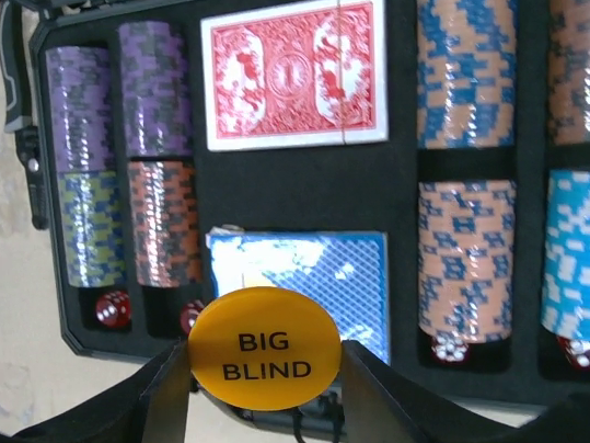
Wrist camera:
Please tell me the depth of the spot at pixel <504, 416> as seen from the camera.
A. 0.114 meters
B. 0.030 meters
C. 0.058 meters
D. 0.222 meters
D. 0.222 meters
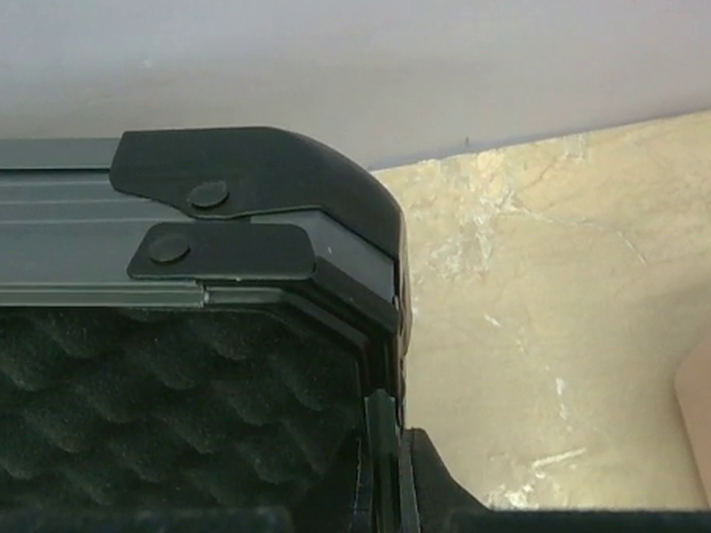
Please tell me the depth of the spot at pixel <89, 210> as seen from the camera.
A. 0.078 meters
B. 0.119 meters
B. 0.119 meters
